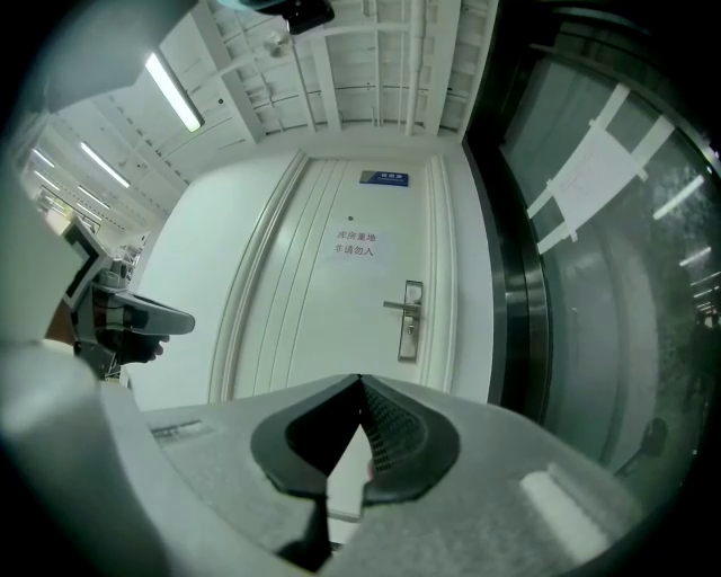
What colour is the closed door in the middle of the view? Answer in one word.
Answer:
White
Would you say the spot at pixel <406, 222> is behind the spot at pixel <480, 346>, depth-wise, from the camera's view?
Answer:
yes
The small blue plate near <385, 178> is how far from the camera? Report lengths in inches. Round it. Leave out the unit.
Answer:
37
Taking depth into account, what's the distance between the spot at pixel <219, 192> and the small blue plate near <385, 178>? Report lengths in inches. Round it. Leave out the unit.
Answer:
53
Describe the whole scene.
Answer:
A wide fisheye view from a gripper faces a closed door with a lever handle, a small sign and printed Chinese text on it. To the right is a glass panel with a sheet of paper taped to it, and overhead is an open ceiling with beams, pipes and long strip lights. The gripper's dark jaws show at the bottom, and other equipment is visible at the left.
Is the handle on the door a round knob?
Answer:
No, the door has a lever handle.
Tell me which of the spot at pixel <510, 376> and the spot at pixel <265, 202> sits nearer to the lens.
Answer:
spot at pixel <510, 376>
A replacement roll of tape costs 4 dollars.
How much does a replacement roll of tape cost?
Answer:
A replacement roll of tape costs 4 dollars.
